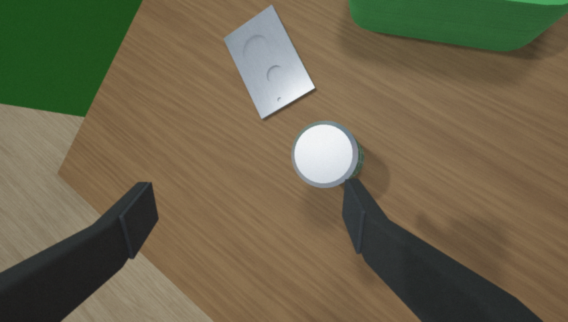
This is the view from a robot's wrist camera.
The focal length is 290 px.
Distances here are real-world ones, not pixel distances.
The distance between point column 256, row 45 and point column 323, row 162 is 23cm.
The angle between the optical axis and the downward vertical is 17°.
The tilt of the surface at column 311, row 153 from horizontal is 0°.
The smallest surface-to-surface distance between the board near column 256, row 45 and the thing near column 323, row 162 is 6cm.
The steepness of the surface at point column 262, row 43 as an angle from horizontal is 0°.
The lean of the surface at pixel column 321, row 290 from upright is 90°.
